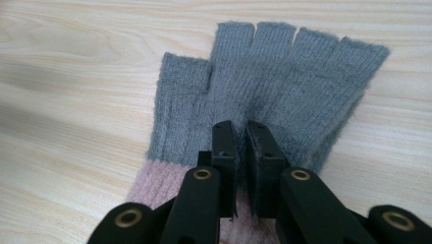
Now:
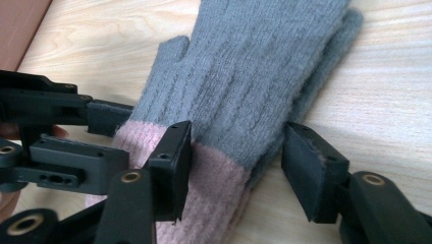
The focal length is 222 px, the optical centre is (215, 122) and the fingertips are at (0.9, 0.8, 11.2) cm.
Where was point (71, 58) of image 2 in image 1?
[37, 60]
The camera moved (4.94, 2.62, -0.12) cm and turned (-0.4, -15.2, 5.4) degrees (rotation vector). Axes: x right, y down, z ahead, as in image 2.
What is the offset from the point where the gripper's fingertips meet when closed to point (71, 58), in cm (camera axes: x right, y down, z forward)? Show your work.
In image 1: (37, 60)
Lens distortion: small
Without the rotation = (37, 60) rotated by (0.4, 15.2, -5.4) degrees = (114, 80)
Disparity in x = 114 - 71 = 43 px
Pixels from centre = 114 - 215 = -101 px
Depth = (focal length * move right - pixels from centre * move ahead) / disparity = (222 * 4.94 - (-101) * (-0.12)) / 43 = (1096.68 - 12.12) / 43 = 1084.56 / 43 = 25.2 cm
Right of the camera = (x - centre x) * depth / focal length = (71 - 215) * 25.2 / 222 = -16.3 cm
Down from the camera = (y - centre y) * depth / focal length = (58 - 122) * 25.2 / 222 = -7.3 cm
Offset = (right, down, depth) - fingertips = (-16.3, -7.3, 25.2) - (0.9, 0.8, 11.2) = (-17.2, -8.1, 14.0) cm
If I closed now, would that point be between the fingertips? no
